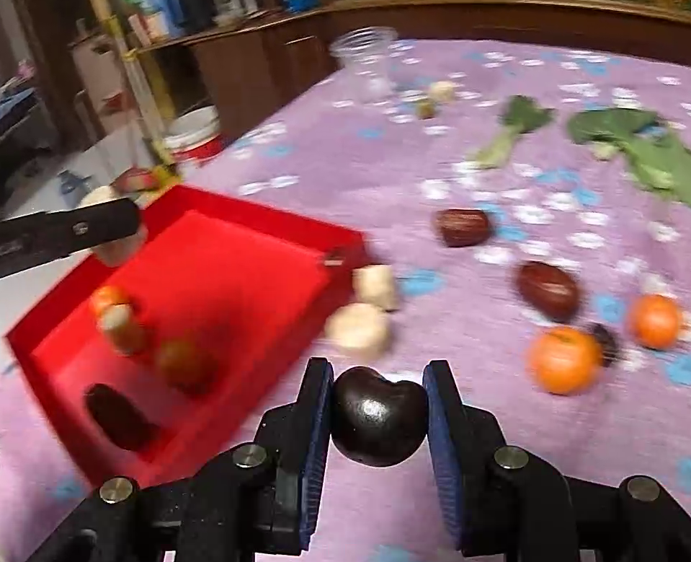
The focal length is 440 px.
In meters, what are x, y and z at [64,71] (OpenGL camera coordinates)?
(-2.362, 1.671, -2.816)

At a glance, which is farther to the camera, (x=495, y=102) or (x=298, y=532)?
(x=495, y=102)

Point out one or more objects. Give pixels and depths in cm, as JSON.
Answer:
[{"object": "dark fruit", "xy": [378, 421], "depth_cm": 10.7}]

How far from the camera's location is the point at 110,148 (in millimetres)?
2939

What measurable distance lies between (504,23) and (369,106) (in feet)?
2.918

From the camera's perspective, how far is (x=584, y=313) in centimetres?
24.3

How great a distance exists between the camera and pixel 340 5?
130.5 centimetres

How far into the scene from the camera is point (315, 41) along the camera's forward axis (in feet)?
4.656

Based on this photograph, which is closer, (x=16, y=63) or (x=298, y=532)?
(x=298, y=532)

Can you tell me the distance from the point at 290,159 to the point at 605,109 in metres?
0.367

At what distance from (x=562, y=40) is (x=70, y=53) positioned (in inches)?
143.94

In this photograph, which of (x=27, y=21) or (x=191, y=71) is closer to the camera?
(x=191, y=71)

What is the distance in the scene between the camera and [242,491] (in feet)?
0.241

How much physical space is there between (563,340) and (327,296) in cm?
14.0

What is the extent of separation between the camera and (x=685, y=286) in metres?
0.232

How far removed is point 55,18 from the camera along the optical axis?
8.435 ft

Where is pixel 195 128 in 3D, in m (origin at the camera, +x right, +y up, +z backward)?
(-0.705, 0.695, -1.889)

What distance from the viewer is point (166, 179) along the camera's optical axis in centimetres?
215.8
